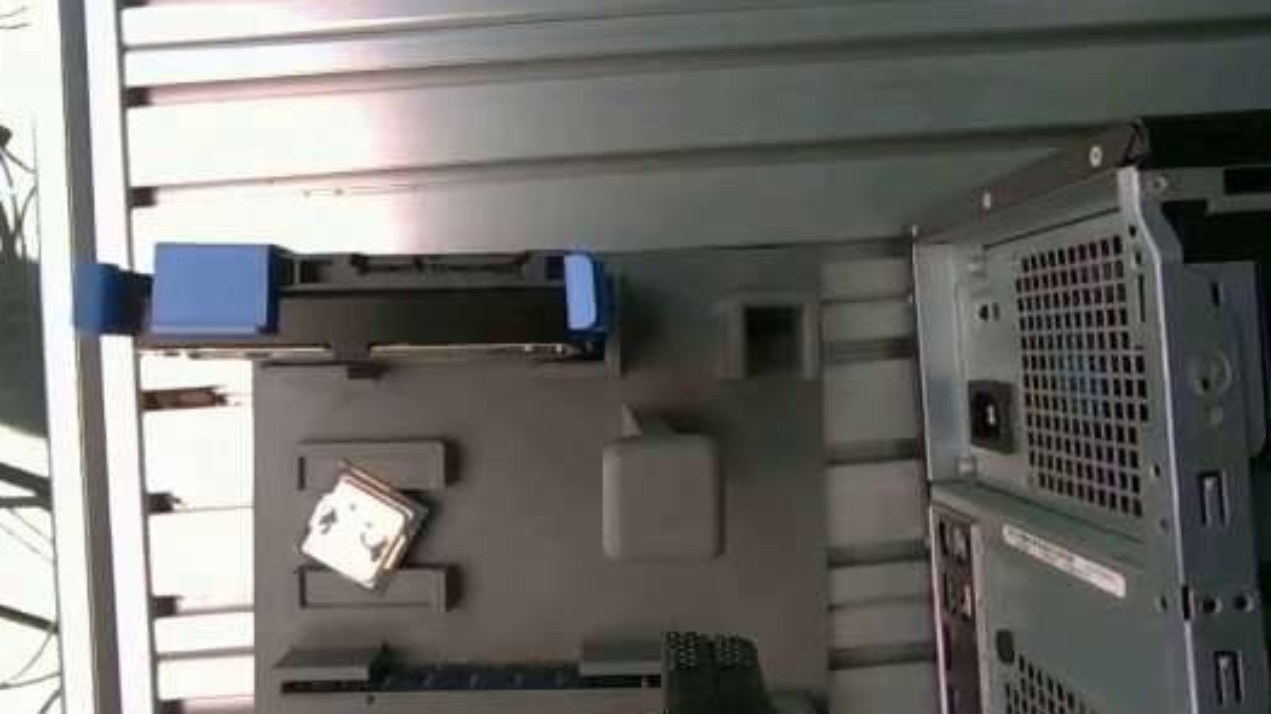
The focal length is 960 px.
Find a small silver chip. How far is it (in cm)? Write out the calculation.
Pixel: (364, 521)
Edges: (336, 572), (385, 486)
Apparent span = √((385 - 336)² + (572 - 486)²) = 99 px
Actual span ≈ 3.6 cm
Distance from the camera = focal length · actual span / apparent span = 960 · 3.6 / 99 = 34.9 cm
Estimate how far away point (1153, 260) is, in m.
0.206
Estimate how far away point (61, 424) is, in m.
0.367
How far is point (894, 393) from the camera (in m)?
0.377
